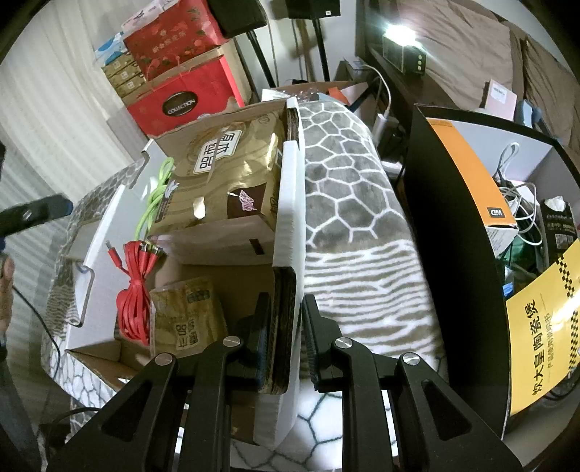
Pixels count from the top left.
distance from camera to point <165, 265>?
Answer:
7.4 in
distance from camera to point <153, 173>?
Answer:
8.8 in
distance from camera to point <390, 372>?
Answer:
2.5 in
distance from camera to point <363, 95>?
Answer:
21.0 in
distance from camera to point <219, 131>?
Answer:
6.9 in
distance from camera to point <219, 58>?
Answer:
16.9 in
